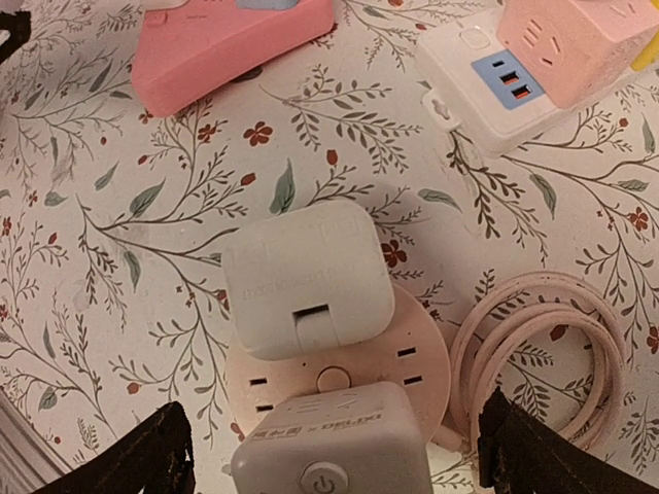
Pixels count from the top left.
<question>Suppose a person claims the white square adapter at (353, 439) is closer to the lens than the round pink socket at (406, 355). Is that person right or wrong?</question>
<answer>right</answer>
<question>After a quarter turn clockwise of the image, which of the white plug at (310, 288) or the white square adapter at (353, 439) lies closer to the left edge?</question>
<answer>the white square adapter</answer>
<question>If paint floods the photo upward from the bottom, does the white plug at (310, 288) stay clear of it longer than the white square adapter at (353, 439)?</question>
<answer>yes</answer>
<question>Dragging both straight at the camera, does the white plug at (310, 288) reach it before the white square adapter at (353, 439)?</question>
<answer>no</answer>
